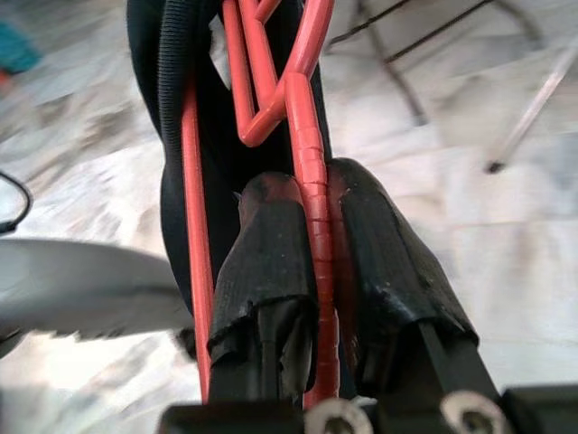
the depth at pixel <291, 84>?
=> 8.6 cm
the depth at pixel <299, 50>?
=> 8.6 cm
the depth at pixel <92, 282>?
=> 31.0 cm
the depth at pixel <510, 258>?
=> 83.0 cm
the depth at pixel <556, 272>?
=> 78.8 cm
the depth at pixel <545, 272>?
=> 79.5 cm
